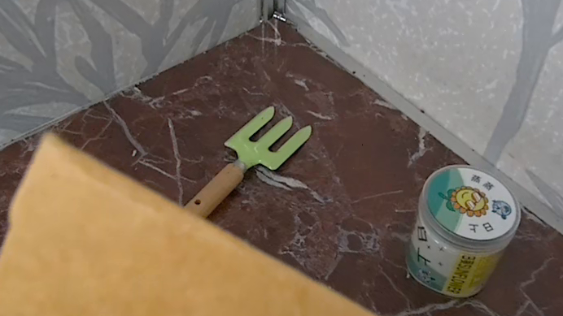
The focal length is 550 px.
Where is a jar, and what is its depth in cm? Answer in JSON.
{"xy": [470, 215], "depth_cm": 46.8}
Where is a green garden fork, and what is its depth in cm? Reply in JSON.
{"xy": [254, 151], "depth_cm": 61.6}
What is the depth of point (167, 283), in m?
0.08
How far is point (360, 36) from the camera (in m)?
0.74
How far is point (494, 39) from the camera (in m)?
0.58
